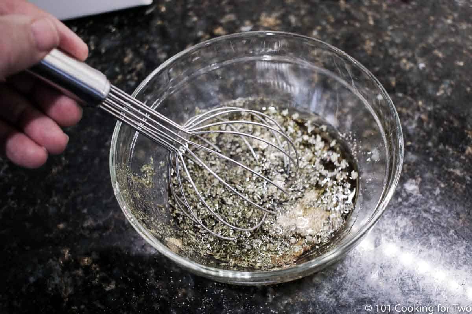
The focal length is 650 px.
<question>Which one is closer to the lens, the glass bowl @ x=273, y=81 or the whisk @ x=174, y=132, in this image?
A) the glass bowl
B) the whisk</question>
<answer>B) the whisk</answer>
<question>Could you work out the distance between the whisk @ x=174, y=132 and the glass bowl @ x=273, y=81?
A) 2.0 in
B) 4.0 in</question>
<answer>B) 4.0 in</answer>
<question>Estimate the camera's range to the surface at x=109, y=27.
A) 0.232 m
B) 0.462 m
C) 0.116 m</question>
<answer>B) 0.462 m</answer>
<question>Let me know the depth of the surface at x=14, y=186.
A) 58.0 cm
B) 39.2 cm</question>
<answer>B) 39.2 cm</answer>
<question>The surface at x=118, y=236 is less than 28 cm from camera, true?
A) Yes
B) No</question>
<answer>B) No</answer>
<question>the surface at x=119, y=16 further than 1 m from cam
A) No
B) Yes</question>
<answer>A) No</answer>
